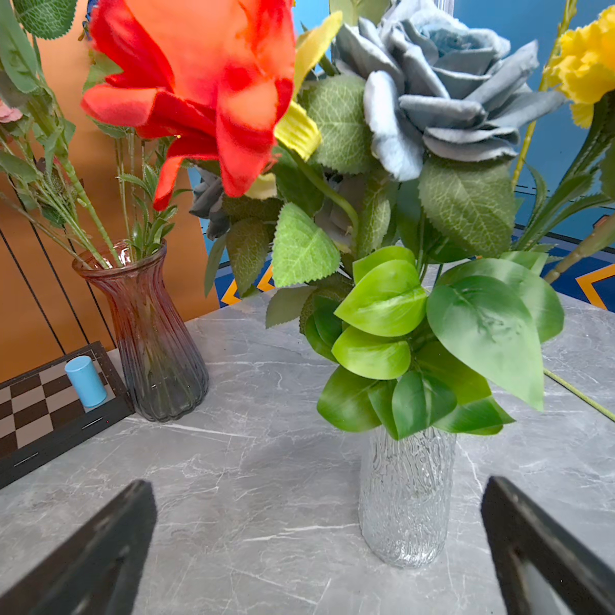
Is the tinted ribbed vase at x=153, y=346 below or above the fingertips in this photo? Above
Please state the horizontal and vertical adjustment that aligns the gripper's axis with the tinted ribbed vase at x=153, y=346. Left 8 inches; down 6 inches
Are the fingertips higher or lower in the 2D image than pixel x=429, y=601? Higher
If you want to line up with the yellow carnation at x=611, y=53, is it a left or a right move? Right
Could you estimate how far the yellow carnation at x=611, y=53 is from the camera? Roughly 5 inches
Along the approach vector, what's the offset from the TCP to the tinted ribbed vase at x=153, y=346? Roughly 12 inches
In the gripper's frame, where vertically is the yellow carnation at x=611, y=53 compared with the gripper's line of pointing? Up 4 inches
